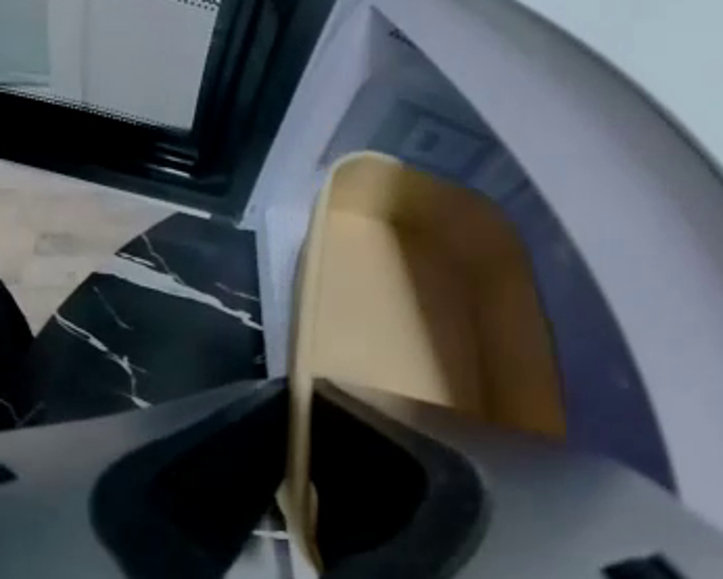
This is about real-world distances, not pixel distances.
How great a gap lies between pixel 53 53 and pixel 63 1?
0.140ft

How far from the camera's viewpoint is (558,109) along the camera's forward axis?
2.51 inches

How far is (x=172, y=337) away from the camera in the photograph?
21.3 centimetres

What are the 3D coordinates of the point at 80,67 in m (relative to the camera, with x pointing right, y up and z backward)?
(-0.194, 0.148, -0.130)

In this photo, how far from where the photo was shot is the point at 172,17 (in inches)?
4.79

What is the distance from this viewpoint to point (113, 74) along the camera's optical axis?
0.466 ft

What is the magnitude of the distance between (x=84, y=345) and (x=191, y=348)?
0.256 ft

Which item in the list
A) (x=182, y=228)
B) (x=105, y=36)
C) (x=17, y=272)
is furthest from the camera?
(x=17, y=272)

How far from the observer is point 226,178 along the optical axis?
0.231 metres

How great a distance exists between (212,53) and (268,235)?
145mm

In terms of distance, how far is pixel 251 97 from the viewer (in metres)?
0.173

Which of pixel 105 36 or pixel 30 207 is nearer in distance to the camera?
pixel 105 36

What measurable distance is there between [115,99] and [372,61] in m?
0.189

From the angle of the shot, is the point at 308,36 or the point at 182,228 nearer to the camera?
the point at 308,36

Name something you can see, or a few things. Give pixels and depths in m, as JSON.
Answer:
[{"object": "windowed door", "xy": [82, 44], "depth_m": 0.117}]

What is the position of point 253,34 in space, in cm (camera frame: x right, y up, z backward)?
(-5.8, 14.7, -13.7)

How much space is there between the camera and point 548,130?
67mm

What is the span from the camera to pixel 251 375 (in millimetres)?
239
